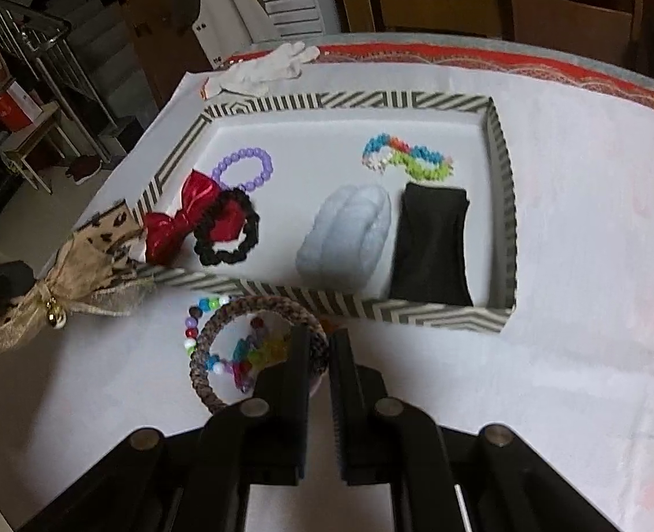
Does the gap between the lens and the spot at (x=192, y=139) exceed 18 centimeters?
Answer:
Yes
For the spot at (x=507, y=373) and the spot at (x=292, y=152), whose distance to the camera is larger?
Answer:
The spot at (x=292, y=152)
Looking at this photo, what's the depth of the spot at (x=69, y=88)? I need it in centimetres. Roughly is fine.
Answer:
Around 165 centimeters
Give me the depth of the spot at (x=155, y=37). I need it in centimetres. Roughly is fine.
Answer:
Around 88 centimeters
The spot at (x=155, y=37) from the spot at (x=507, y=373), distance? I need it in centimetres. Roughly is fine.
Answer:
Around 126 centimeters
